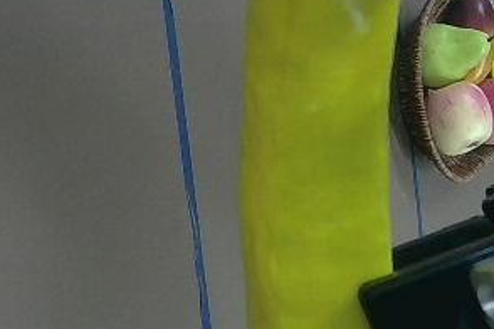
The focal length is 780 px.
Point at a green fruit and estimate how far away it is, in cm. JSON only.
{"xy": [454, 51], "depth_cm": 86.1}
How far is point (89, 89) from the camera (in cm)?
49.6
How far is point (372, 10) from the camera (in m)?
0.160
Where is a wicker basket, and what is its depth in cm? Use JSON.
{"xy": [461, 168], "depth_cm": 93.0}
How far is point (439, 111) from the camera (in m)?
0.869
